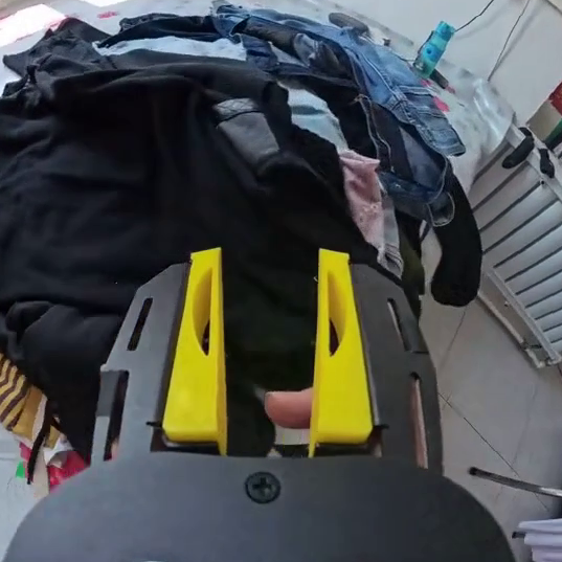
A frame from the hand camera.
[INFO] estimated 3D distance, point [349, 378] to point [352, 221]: 5.6 inches
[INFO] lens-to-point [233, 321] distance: 7.5 inches
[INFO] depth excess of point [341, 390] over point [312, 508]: 1.0 inches
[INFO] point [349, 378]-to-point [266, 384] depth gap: 4.7 inches
